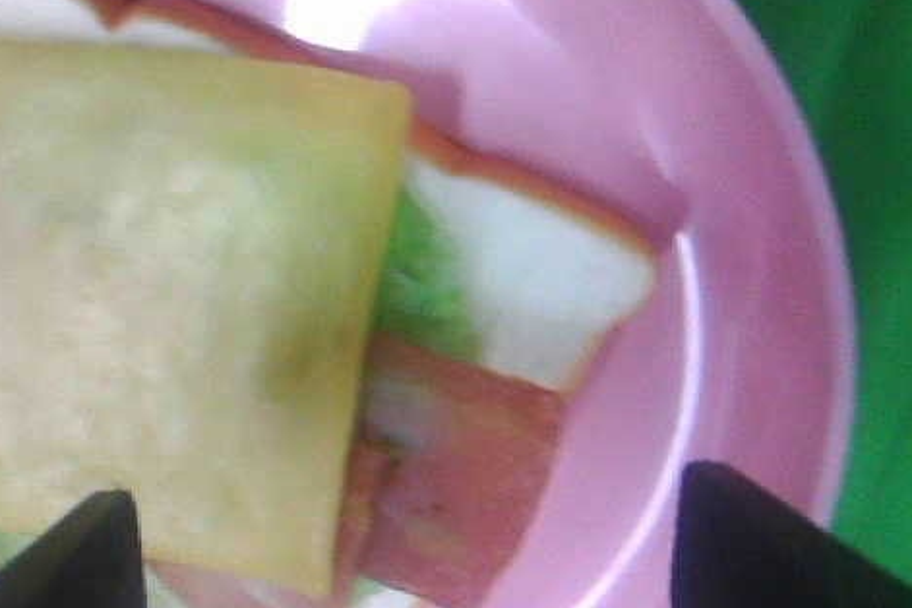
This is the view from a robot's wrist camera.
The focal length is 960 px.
Operator: In the wrist-mounted camera's picture, how far above or below the tool's aim does the thin yellow cheese slice near [138, 235] appear? (in centimeters) Digits only. Positive means up.
Robot: +2.6
Operator: What's the depth to the thin yellow cheese slice near [138, 235]? (in centimeters) Digits only.
Robot: 15.4
Operator: Do you need to move left to be aligned with the thin yellow cheese slice near [138, 235]?
Robot: yes
